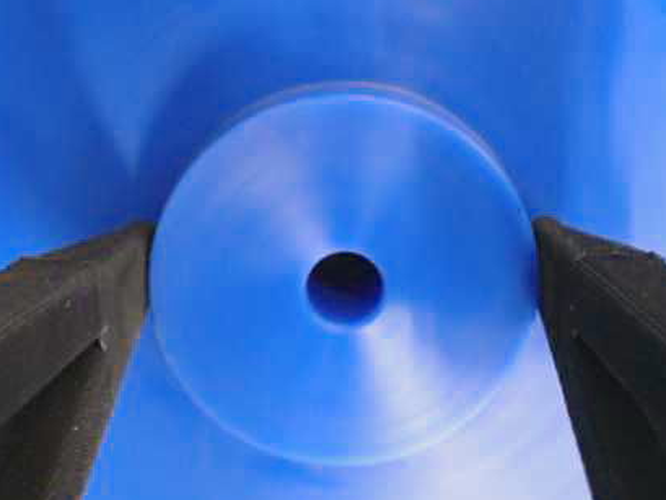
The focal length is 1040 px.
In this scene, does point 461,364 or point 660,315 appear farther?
point 461,364

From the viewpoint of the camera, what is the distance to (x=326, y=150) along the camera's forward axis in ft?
0.51

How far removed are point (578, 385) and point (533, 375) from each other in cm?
3.4

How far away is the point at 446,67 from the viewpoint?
0.16 m

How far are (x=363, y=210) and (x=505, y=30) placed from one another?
3.6 cm

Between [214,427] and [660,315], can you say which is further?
[214,427]

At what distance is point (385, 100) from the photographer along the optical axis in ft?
0.51

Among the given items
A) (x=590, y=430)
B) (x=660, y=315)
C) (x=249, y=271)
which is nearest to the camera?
(x=660, y=315)

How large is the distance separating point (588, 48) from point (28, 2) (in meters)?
0.09

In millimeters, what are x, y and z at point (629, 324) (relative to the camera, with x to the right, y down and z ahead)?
(33, 8, 114)

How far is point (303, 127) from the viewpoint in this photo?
0.510 feet

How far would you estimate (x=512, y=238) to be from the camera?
0.16 meters

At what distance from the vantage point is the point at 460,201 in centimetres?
16.0

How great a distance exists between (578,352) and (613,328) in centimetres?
2.0

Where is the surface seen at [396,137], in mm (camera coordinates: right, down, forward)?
(10, -17, 157)

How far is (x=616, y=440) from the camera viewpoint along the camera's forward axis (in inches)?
5.27

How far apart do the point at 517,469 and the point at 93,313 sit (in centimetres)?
8.2

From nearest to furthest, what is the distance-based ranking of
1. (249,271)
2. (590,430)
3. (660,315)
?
(660,315)
(590,430)
(249,271)

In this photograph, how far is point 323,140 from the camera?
0.16m

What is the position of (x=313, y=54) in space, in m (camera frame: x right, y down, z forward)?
(-0.003, -0.031, 0.161)

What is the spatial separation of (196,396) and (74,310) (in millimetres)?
42

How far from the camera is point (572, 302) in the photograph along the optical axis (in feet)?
0.44
